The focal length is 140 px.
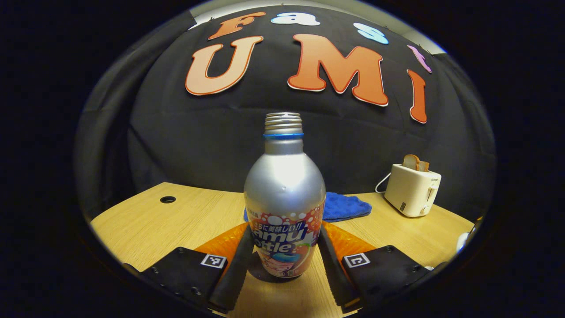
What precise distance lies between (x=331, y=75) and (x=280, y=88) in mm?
167

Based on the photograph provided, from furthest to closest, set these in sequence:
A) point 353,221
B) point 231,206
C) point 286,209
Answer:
point 231,206, point 353,221, point 286,209

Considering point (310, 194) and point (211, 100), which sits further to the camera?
point (211, 100)

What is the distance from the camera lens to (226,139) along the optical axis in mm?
392

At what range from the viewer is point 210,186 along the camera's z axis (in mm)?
441

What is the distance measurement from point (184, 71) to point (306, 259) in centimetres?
70.6

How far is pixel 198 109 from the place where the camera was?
1.189ft

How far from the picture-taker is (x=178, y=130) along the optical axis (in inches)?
14.75

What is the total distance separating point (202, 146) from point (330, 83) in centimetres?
44.9

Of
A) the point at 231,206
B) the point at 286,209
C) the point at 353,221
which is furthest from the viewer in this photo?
the point at 231,206

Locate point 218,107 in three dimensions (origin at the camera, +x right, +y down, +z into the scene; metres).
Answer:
(-0.189, -0.183, 0.364)

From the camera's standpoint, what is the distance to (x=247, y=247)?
94 mm

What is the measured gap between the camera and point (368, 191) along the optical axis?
483 millimetres

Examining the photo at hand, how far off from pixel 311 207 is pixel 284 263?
7.9cm

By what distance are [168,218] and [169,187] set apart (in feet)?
0.716

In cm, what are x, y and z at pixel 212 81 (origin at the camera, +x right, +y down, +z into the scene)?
(-22.2, -29.1, 34.7)

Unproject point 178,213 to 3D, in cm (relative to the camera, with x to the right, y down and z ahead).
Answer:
(-26.7, 15.2, 27.0)

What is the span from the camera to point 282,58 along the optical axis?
333mm

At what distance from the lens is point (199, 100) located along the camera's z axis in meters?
0.356

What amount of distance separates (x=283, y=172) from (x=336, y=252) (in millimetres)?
77

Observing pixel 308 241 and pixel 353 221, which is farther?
pixel 353 221

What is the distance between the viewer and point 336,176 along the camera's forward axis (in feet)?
1.452
